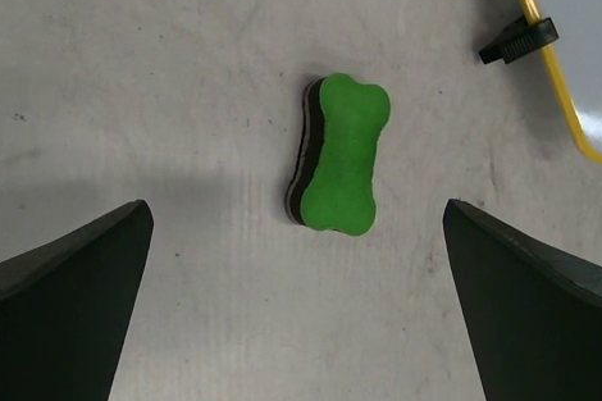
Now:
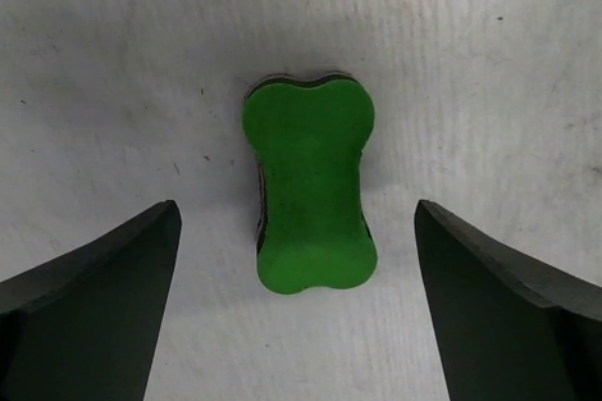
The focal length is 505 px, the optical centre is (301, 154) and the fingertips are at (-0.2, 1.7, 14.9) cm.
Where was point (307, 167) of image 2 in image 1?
[350, 132]
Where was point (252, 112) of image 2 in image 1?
[329, 84]
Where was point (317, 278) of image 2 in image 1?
[337, 221]
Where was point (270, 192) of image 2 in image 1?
[326, 143]
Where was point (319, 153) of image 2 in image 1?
[358, 125]
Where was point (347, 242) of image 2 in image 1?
[361, 196]
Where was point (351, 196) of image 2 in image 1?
[369, 162]
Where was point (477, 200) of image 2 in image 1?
[419, 205]
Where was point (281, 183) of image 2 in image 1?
[333, 138]
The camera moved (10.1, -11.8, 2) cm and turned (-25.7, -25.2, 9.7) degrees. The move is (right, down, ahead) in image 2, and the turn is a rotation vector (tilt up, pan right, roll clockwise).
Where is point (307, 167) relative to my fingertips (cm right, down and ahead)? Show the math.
Same point in image 1: (350, 132)
Lens distortion: small
Without the rotation = (350, 132) rotated by (25.7, 25.2, -9.7) degrees = (603, -182)
Parallax in y = -182 − 167 = -349 px
Pixels from centre = -182 − 154 = -336 px
Depth = (focal length × move down − pixels from centre × move ahead) ÷ parallax = (505 × (-11.8) − (-336) × 2) ÷ (-349) = (-5959 − (-672)) ÷ (-349) = -5287 ÷ (-349) = 15.1 cm
Right of the camera = (x − centre x) × depth ÷ focal length = (307 − 301) × 15.1 ÷ 505 = 0.2 cm
Down from the camera = (y − centre y) × depth ÷ focal length = (167 − 154) × 15.1 ÷ 505 = 0.4 cm
From the fingertips = (right, down, depth) − fingertips = (0.2, 0.4, 15.1) − (-0.2, 1.7, 14.9) = (0.4, -1.3, 0.2) cm
Would closing now pinch that exact spot? maybe
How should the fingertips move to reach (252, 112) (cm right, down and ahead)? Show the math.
Same point in image 1: (329, 84)
Lens distortion: small
Without the rotation = (329, 84) rotated by (25.7, 25.2, -9.7) degrees = (568, -246)
Parallax in y = -246 − 112 = -358 px
Pixels from centre = -246 − 154 = -400 px
Depth = (focal length × move down − pixels from centre × move ahead) ÷ parallax = (505 × (-11.8) − (-400) × 2) ÷ (-358) = (-5959 − (-800)) ÷ (-358) = -5159 ÷ (-358) = 14.4 cm
Right of the camera = (x − centre x) × depth ÷ focal length = (252 − 301) × 14.4 ÷ 505 = -1.4 cm
Down from the camera = (y − centre y) × depth ÷ focal length = (112 − 154) × 14.4 ÷ 505 = -1.2 cm
From the fingertips = (right, down, depth) − fingertips = (-1.4, -1.2, 14.4) − (-0.2, 1.7, 14.9) = (-1.2, -2.9, -0.5) cm
Would closing now pinch that exact spot? no
